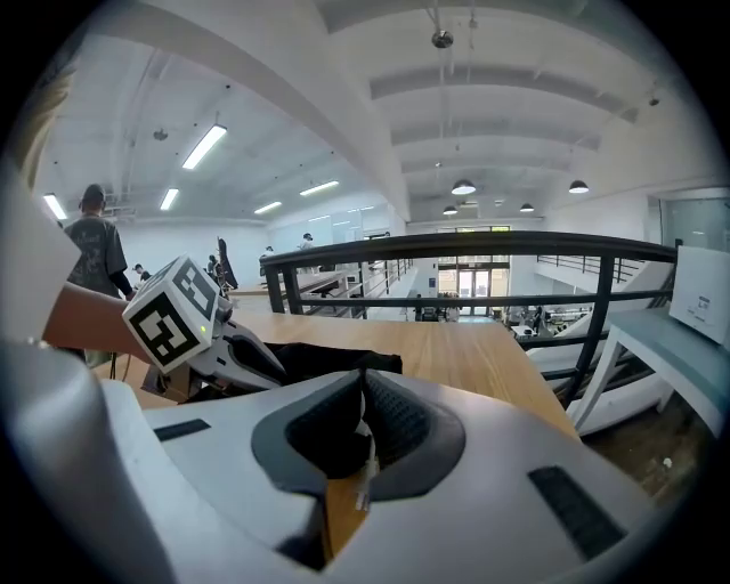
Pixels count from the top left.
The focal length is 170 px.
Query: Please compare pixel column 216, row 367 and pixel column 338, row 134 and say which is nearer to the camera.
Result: Pixel column 216, row 367
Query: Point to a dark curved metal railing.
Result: column 480, row 242
